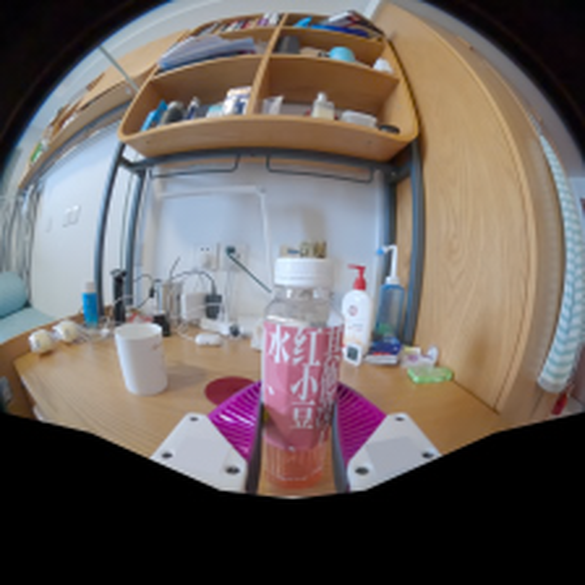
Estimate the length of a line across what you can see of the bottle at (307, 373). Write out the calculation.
Actual span: about 4.0 cm
Endpoints: (262, 373), (338, 373)
Span in the image = 338 - 262 = 76 px
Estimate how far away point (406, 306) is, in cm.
51.8
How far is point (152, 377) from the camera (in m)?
0.248
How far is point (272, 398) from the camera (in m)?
0.113
